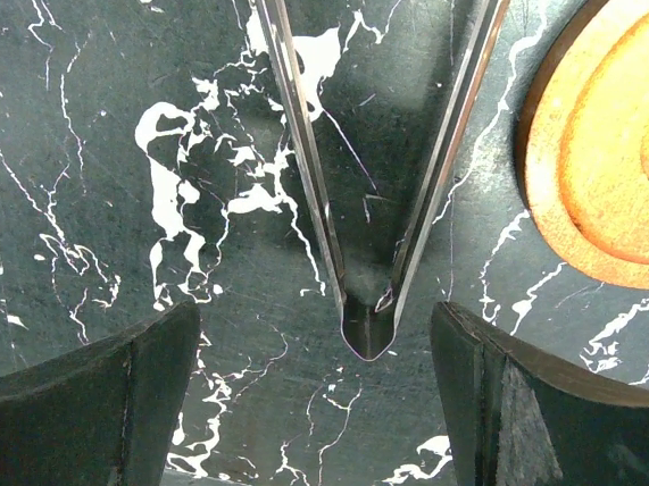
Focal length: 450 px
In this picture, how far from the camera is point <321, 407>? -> The camera is 21.8 centimeters from point <321, 407>.
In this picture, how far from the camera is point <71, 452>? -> The camera is 7.5 centimeters from point <71, 452>.
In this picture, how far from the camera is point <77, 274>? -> The camera is 18.4 centimeters from point <77, 274>.
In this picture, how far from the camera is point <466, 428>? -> The camera is 11.0 centimeters from point <466, 428>.
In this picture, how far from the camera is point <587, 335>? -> The camera is 18.0 centimeters from point <587, 335>.
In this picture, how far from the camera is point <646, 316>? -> The camera is 17.3 centimeters from point <646, 316>.
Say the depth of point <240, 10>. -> Approximately 12.8 centimeters.
